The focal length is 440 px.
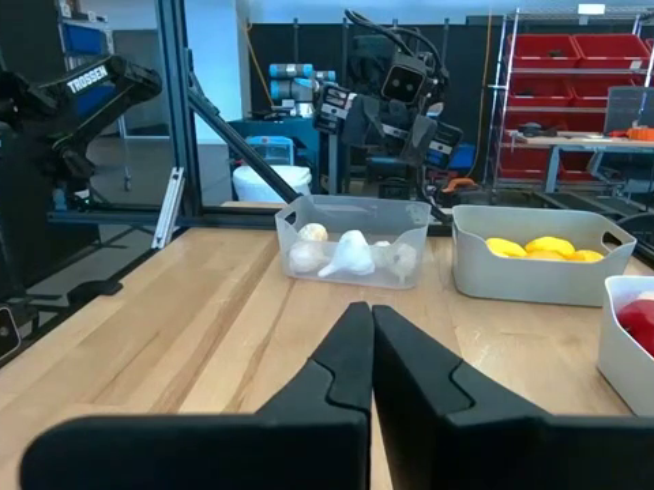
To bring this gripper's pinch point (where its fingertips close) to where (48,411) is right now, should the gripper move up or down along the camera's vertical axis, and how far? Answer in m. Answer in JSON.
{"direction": "down", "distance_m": 0.112}

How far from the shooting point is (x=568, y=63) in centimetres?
351.8

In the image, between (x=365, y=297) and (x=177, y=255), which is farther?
(x=177, y=255)

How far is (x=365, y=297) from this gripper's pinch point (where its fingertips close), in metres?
0.437

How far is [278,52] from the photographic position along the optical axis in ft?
13.647

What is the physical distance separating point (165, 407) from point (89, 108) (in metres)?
0.647

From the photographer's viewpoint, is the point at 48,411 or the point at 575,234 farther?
the point at 575,234

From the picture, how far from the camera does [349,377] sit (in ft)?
0.225

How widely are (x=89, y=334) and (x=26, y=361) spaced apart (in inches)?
2.35

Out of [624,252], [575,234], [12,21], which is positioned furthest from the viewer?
[12,21]

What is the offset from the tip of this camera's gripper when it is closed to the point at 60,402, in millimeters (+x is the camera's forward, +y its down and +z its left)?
(248, 108, 227)

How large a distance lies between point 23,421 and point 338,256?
357 millimetres

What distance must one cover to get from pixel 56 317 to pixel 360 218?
40.6cm

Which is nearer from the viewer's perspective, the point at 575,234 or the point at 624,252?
the point at 624,252

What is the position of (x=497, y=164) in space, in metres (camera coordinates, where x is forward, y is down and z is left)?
(3.580, -0.659, -1.390)

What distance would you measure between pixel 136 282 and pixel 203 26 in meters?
4.504

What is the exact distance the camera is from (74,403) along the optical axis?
35.5 centimetres

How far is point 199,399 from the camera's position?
1.185 feet

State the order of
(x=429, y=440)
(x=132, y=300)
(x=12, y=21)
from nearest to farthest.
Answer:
(x=429, y=440) < (x=132, y=300) < (x=12, y=21)

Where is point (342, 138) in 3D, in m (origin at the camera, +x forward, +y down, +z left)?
(0.551, -0.133, -0.020)

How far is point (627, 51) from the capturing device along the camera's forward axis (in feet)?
11.425

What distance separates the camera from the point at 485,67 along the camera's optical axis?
3612mm

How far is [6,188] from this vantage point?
2324 mm

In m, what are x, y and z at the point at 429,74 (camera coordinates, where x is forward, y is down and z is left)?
(0.558, -0.216, -0.130)

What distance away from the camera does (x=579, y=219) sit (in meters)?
0.594

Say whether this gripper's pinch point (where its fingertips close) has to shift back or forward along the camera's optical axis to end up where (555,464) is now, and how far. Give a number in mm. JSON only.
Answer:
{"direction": "back", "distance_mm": 73}

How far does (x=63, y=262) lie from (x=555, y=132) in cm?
358.8
